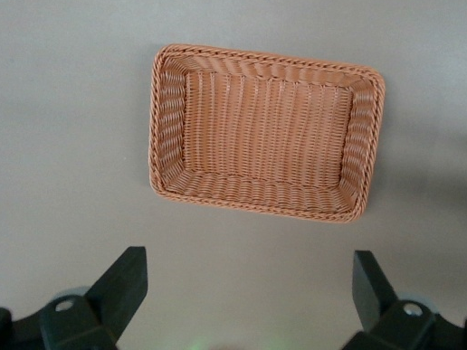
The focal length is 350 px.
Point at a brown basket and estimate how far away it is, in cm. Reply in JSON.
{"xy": [258, 132], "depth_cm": 59.1}
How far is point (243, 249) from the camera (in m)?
0.637
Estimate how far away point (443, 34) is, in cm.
54.6
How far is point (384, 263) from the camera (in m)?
0.628
